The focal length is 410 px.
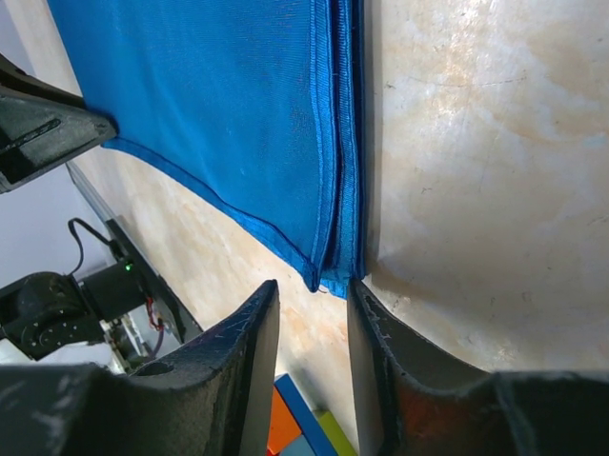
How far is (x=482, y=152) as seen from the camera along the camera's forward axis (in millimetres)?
92

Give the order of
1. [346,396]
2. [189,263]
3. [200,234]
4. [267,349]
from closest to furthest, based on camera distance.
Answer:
[267,349]
[346,396]
[200,234]
[189,263]

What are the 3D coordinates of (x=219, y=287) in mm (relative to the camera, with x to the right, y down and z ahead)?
(-62, 44, 309)

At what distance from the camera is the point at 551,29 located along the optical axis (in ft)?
0.232

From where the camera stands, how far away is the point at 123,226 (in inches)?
21.38

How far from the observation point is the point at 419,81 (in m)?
0.097

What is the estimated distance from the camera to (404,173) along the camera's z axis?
0.114 meters

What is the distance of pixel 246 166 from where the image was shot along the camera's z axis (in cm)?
18.2

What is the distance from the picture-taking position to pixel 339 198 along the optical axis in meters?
0.135

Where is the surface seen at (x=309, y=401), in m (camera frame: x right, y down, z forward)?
(0.003, 0.110, 0.261)

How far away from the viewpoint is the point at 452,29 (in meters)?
0.085

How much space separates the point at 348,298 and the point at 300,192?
44 mm

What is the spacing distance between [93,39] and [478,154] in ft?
0.844

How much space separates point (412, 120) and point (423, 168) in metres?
0.013

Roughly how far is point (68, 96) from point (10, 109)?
0.043m

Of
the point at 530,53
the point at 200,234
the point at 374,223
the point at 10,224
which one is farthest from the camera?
the point at 10,224

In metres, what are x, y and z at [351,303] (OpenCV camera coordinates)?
(0.015, 0.023, 0.127)

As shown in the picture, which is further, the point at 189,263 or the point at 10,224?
the point at 10,224

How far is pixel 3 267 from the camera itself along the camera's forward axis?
73.1 centimetres

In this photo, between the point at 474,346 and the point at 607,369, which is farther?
the point at 474,346

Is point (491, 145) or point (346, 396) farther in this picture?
point (346, 396)

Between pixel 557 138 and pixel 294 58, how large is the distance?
80 millimetres

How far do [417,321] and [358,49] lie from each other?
8.7 cm
